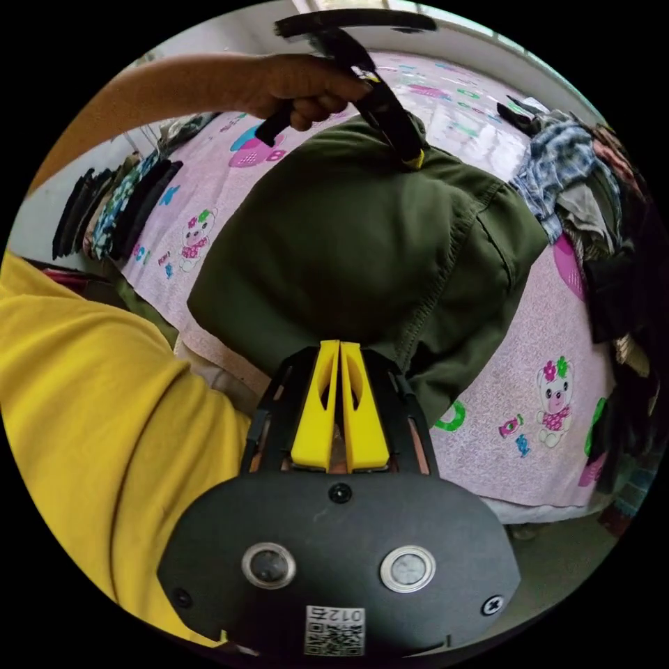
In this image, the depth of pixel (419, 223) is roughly 5.1 inches.
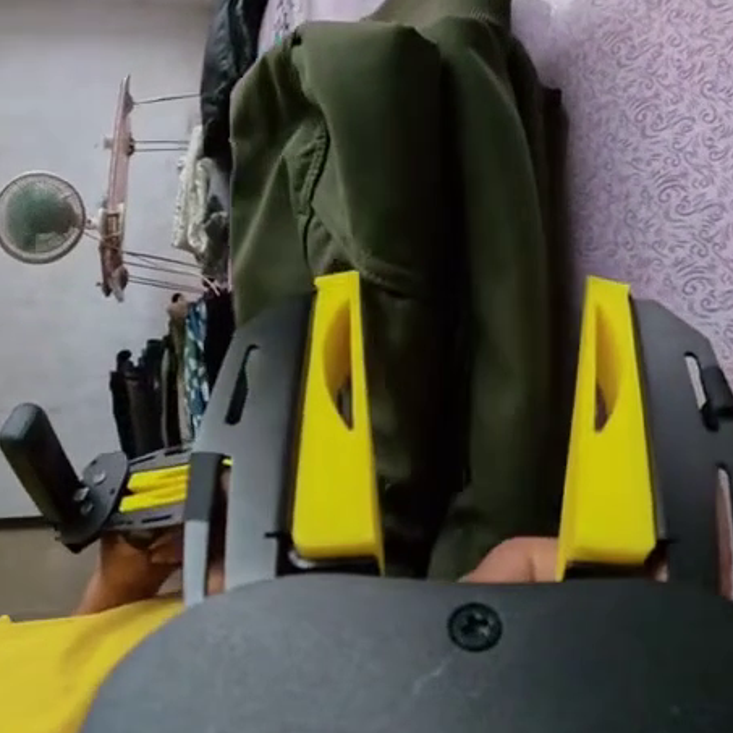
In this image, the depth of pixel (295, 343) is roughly 3.8 inches.
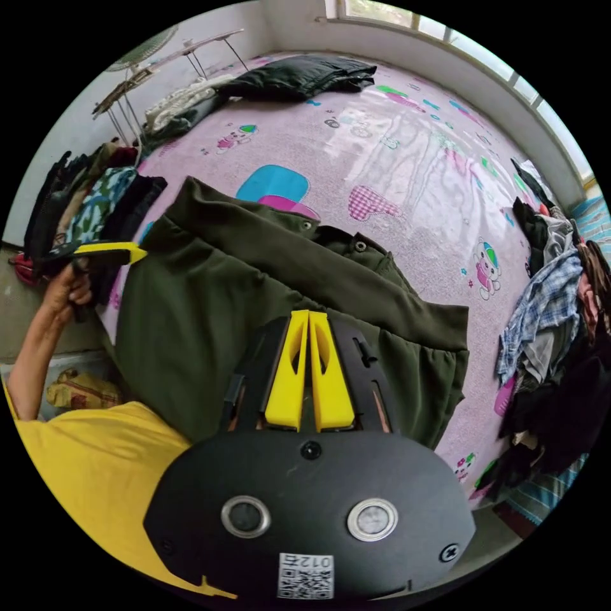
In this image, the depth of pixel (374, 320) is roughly 8.1 inches.
